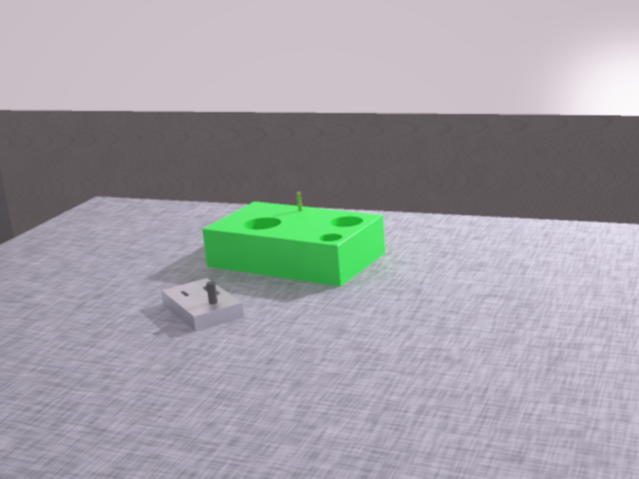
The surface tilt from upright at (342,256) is 1 deg.
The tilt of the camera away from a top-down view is 71 deg.
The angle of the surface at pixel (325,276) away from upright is 0 deg.
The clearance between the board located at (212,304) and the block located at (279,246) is 5.1 cm.
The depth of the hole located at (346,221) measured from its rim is 0.9 cm.
